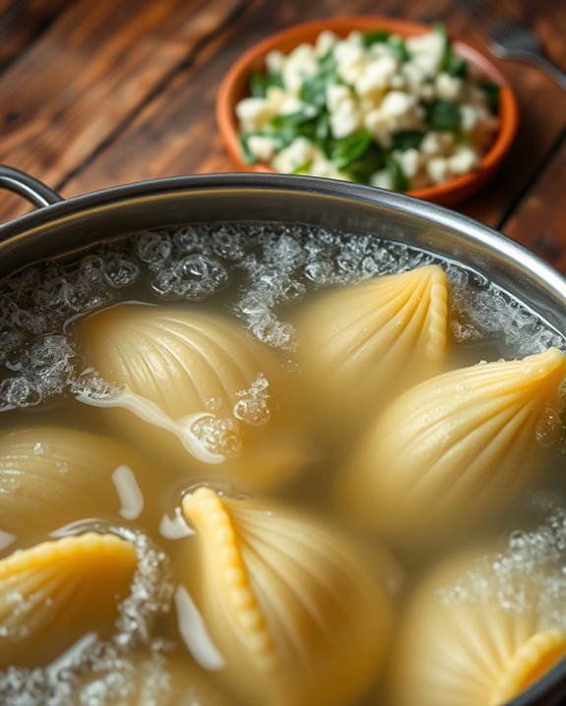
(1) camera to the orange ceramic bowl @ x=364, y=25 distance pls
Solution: Close to 721 millimeters.
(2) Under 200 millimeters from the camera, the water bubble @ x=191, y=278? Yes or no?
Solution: No
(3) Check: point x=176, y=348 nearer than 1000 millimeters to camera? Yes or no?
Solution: Yes
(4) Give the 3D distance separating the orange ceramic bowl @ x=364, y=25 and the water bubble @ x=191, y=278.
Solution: 256 millimeters
